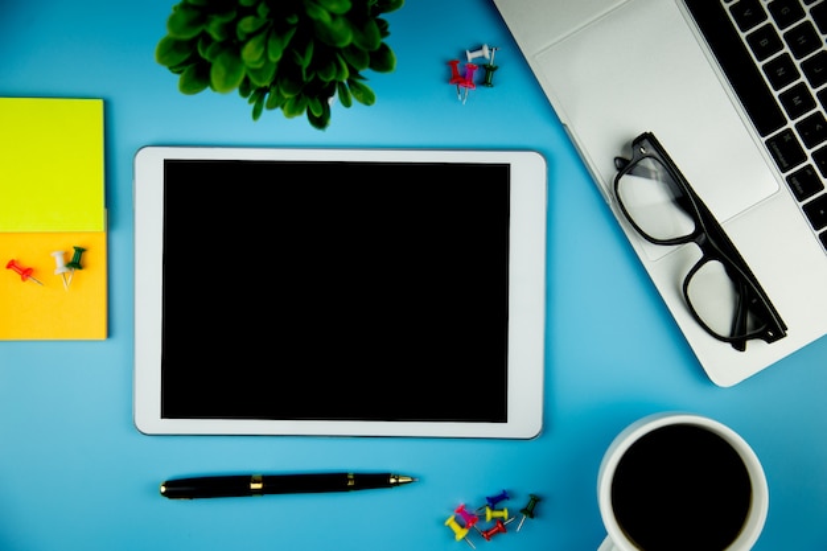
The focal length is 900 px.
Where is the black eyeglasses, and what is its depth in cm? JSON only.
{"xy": [696, 225], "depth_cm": 51.9}
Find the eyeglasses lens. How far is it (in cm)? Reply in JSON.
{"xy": [654, 201], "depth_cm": 52.9}
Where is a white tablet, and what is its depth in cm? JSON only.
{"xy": [337, 293], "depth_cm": 52.8}
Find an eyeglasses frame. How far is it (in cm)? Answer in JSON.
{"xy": [710, 251], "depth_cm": 51.9}
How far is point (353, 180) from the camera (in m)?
0.528
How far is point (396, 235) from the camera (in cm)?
52.6
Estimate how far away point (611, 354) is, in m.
0.545
